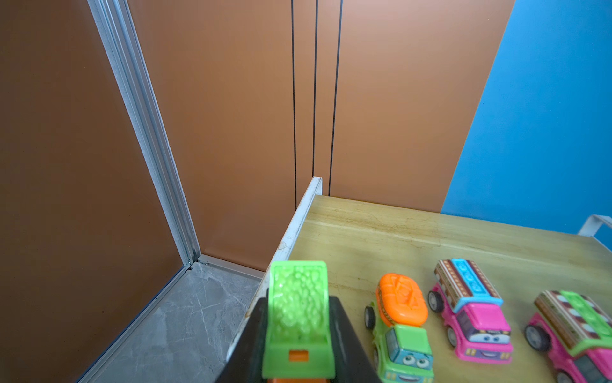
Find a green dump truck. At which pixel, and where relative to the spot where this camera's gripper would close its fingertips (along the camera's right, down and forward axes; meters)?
(298, 298), offset (0.001, -0.009, -0.011)

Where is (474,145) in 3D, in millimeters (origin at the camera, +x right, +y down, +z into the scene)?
(267, -56, 325)

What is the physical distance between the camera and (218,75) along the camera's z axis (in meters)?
0.401

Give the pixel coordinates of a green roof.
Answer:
[576,334]

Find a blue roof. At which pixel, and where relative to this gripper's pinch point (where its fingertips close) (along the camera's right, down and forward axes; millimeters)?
[472,280], offset (115, 8, 45)

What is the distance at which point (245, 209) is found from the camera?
53.8cm

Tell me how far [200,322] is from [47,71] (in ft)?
1.672

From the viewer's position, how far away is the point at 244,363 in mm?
62

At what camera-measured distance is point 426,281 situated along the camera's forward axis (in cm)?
17.7

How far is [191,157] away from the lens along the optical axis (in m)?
0.513

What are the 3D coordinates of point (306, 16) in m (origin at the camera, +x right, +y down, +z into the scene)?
(0.012, -0.234, 0.318)

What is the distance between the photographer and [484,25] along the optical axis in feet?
0.872

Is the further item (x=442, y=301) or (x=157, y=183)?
(x=157, y=183)

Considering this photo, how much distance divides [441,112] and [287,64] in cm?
24.9

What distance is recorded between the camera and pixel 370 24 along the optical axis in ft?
0.981

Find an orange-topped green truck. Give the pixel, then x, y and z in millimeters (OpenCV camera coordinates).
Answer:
(401, 318), at (58, 70, 120)

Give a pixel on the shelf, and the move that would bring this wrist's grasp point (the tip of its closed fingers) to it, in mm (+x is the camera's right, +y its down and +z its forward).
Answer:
(381, 232), offset (89, -3, 133)

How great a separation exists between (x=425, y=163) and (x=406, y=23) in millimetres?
196

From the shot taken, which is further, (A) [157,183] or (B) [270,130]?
(A) [157,183]

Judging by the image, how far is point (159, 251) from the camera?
0.572 m

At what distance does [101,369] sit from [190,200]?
0.351 m

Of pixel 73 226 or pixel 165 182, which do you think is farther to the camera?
pixel 165 182
